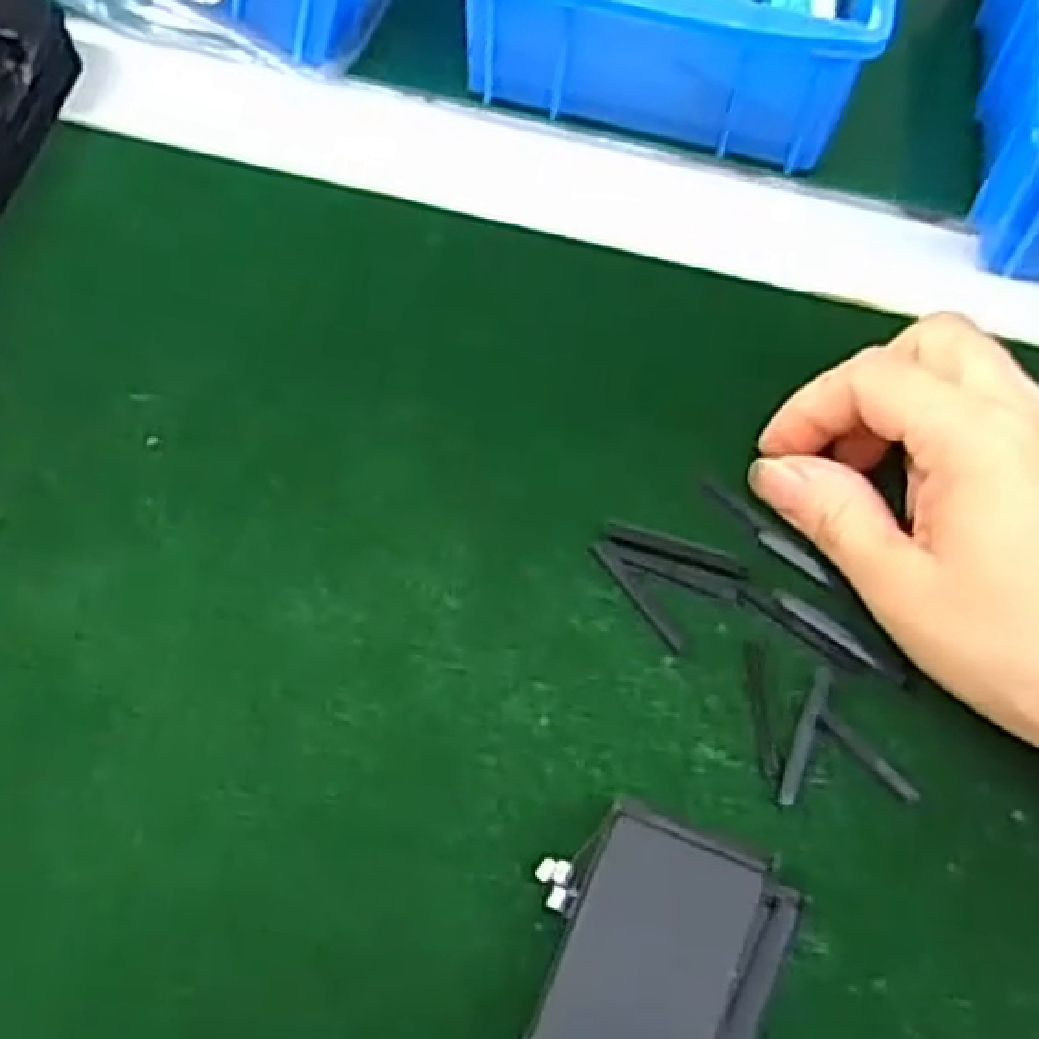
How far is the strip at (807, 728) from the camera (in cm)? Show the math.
Endpoints: (826, 666), (782, 807)
True size: about 3.8 cm
Size in the image = sqrt((826 - 782)^2 + (807 - 666)^2) = 148 px
Focal length: about 1200 px
Depth = focal length * true size / size in the image = 1200 * 3.8 / 148 = 30.8 cm
